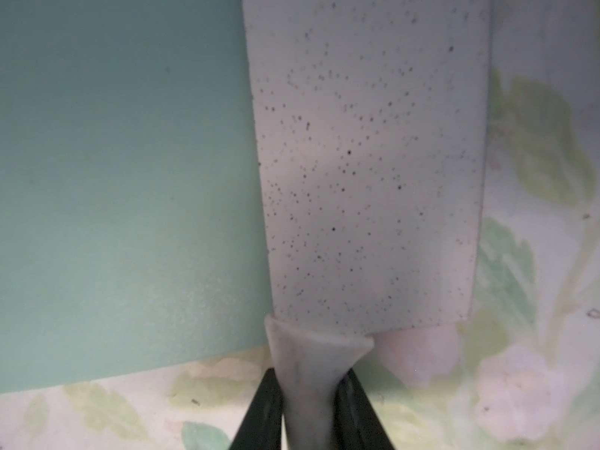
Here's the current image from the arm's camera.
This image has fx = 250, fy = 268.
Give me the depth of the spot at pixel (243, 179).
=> approx. 0.082m
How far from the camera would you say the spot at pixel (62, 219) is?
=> approx. 0.083m
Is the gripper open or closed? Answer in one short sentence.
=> The gripper is closed around a pale handle.
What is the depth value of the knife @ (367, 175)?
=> approx. 0.080m
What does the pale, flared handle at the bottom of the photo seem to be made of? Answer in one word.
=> Plastic
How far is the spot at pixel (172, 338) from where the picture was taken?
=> approx. 0.095m
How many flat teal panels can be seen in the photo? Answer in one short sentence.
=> There is one flat teal panel.
